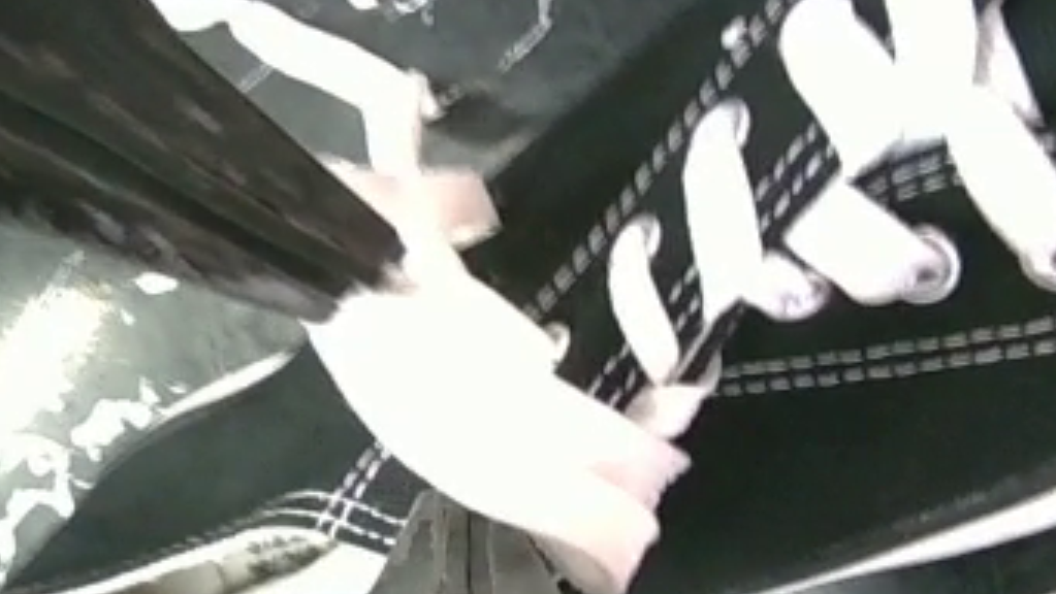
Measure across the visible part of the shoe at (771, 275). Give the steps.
True span ≈ 8.1 cm
Edges: (616, 76), (983, 547)
Apparent span = √((983 - 616)² + (547 - 76)²) = 597 px
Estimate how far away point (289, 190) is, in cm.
10.2
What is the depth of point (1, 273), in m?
0.282
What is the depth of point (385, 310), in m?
0.132
